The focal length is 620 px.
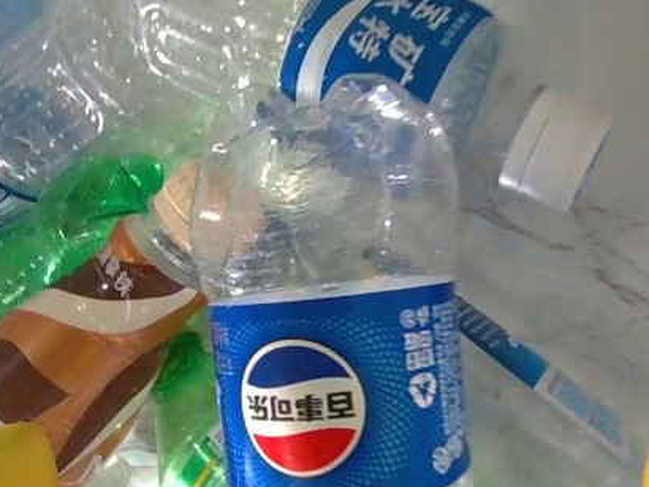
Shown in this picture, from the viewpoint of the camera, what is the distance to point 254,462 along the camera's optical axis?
127 millimetres

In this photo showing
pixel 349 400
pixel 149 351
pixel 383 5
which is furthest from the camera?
pixel 149 351

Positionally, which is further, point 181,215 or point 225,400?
point 181,215

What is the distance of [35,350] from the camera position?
18.3 centimetres

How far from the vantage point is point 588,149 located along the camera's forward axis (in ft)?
0.530

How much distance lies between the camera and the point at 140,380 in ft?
0.638

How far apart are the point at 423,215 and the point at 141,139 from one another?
141 millimetres

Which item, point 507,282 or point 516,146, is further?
point 507,282

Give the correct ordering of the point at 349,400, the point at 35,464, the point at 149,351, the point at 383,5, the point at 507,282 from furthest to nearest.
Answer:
1. the point at 507,282
2. the point at 149,351
3. the point at 383,5
4. the point at 349,400
5. the point at 35,464

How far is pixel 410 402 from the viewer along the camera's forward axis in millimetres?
122

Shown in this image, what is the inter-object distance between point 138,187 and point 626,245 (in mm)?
170

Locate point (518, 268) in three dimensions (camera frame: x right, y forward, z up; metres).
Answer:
(0.066, 0.211, -0.008)

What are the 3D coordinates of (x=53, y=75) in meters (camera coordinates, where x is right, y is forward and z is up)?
(-0.098, 0.225, 0.061)

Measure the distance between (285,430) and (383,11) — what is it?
11.1 centimetres

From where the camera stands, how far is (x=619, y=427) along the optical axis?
17.1 cm

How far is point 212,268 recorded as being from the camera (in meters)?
0.137

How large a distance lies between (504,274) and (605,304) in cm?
3.4

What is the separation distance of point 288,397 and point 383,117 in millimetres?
61

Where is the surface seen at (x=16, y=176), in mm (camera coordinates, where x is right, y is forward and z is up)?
(-118, 242, 26)

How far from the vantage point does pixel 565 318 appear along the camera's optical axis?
8.07 inches

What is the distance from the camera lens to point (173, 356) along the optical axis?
0.714 ft

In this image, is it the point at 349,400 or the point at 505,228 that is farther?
the point at 505,228

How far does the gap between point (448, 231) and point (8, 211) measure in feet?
0.631
